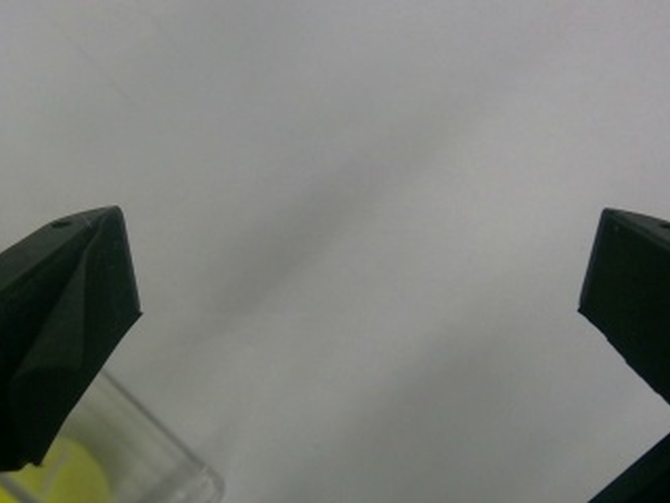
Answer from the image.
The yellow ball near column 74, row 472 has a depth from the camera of 7.9 inches.
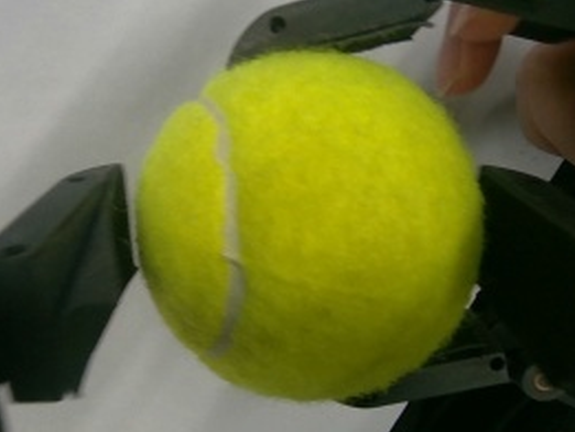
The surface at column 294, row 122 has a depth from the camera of 3.3 inches.
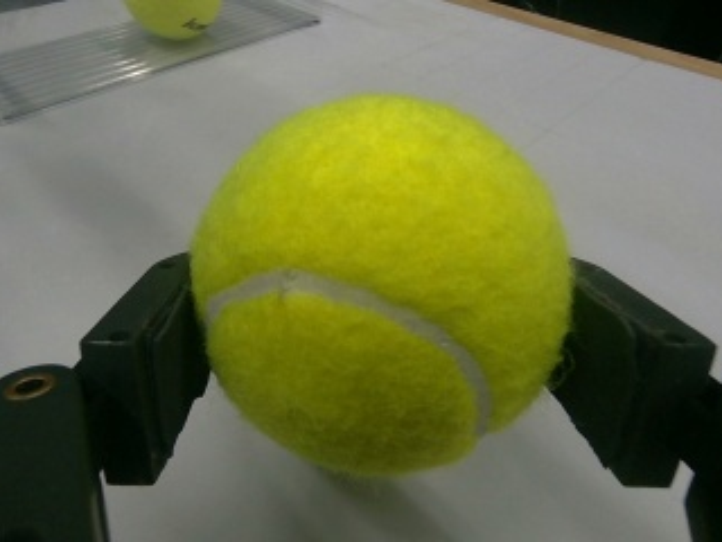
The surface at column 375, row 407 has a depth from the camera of 2.5 inches.
